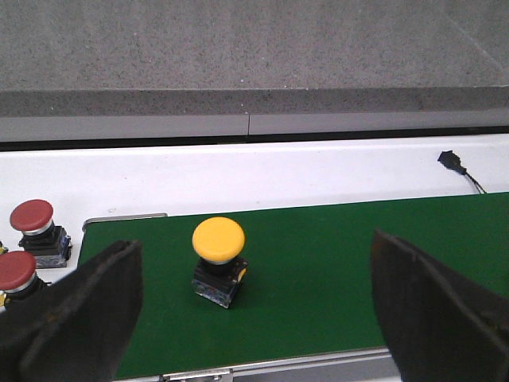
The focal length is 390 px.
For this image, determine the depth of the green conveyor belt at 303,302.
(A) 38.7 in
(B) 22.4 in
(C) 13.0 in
(C)
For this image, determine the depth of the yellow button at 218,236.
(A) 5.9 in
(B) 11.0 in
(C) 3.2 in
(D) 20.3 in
(B)
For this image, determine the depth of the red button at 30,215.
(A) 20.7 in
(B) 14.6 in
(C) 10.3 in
(B)
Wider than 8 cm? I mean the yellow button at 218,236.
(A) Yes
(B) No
(B)
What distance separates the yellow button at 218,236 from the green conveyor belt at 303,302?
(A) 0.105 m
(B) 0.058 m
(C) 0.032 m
(A)
